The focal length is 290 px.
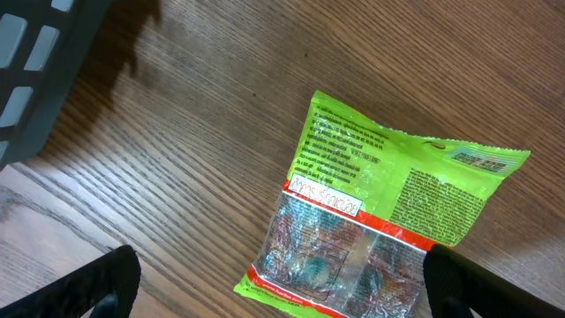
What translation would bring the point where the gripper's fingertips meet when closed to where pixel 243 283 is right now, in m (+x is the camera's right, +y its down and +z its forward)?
(-0.032, 0.064, 0.132)

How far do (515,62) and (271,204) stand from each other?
0.199 m

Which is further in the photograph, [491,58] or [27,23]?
[491,58]

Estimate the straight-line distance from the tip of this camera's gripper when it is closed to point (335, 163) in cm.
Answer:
10.7

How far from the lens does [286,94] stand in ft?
0.674

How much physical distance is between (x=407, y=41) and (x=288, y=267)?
0.580 feet

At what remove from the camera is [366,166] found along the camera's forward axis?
188 millimetres

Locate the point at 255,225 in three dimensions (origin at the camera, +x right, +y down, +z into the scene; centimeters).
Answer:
(-2.2, 5.1, 22.3)

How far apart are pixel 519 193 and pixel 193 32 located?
26.5cm

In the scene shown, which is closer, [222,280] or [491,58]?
[491,58]

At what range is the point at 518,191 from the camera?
0.210 m

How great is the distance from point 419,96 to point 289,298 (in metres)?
0.171

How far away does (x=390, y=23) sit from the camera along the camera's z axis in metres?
0.195

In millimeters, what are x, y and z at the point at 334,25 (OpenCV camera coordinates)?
(34, -92, 196)

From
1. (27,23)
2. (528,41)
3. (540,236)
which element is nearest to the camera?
(27,23)

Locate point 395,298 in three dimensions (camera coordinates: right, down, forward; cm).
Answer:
(7.7, 9.5, 19.6)

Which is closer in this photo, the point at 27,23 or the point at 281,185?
the point at 27,23

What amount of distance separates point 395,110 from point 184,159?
0.522 ft

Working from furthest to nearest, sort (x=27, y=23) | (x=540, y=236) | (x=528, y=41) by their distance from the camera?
1. (x=540, y=236)
2. (x=528, y=41)
3. (x=27, y=23)

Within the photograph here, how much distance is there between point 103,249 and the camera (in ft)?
0.762

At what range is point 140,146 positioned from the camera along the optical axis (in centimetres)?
21.6

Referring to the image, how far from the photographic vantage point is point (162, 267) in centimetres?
23.3

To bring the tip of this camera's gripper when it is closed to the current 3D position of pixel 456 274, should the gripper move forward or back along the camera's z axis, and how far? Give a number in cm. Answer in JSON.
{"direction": "back", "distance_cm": 1.9}

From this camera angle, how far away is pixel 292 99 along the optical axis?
0.206 meters

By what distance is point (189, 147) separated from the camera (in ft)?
0.705

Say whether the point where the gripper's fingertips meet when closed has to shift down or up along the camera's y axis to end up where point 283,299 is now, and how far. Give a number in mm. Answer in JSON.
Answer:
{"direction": "down", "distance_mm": 73}

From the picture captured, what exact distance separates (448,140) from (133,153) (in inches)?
8.68
